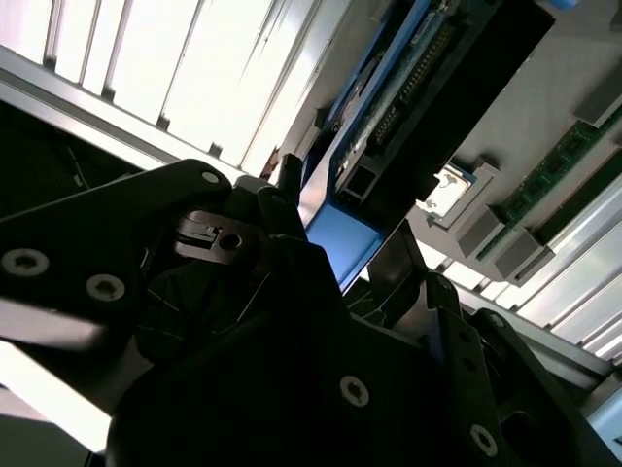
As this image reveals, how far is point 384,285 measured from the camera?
134 mm

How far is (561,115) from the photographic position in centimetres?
23.9

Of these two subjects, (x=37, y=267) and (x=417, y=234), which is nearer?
(x=37, y=267)

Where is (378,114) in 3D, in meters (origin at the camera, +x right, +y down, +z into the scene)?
(0.020, -0.034, 0.110)

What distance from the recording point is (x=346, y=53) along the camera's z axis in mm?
231

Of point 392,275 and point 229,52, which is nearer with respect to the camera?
point 392,275

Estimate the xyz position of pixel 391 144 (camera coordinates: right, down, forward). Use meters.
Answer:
(0.022, -0.024, 0.106)

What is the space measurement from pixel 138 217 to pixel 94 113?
0.740 ft

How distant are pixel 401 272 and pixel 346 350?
0.211ft

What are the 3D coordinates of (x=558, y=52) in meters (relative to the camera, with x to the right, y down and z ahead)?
(0.145, -0.105, 0.222)

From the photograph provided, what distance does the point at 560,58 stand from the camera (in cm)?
22.4

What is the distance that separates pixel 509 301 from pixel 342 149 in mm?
261

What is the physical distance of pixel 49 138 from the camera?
1.12m

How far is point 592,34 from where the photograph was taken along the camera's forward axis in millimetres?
218

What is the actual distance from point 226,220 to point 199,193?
0.034 feet

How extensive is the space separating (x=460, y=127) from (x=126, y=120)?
236mm

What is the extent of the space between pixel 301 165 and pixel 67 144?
4.031ft

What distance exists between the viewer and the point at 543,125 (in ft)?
0.80

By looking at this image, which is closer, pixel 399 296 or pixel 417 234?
pixel 399 296

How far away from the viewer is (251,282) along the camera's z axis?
10.3cm

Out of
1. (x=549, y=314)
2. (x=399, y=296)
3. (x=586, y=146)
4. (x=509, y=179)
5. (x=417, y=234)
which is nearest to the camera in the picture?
(x=399, y=296)

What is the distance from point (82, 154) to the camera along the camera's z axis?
1.14 m

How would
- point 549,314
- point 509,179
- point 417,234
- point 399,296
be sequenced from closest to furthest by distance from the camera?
point 399,296 → point 509,179 → point 417,234 → point 549,314
